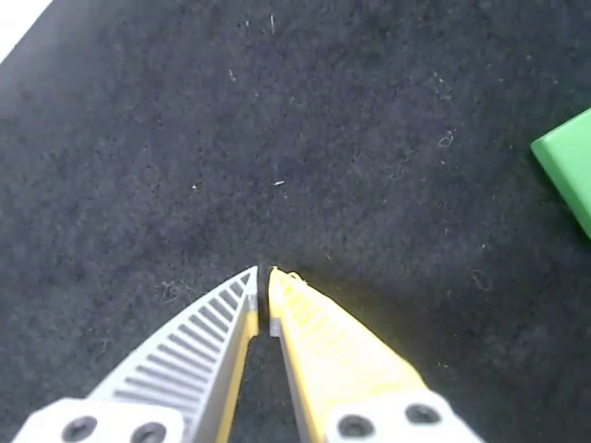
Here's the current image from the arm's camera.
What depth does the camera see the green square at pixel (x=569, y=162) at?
About 4.8 inches
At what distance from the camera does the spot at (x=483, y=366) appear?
About 5.2 inches
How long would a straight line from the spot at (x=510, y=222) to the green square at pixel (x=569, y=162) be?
About 0.9 inches
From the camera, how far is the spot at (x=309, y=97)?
About 5.3 inches
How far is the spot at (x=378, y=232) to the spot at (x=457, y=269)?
About 1.1 inches
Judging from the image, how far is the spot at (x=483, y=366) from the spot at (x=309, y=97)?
About 4.0 inches
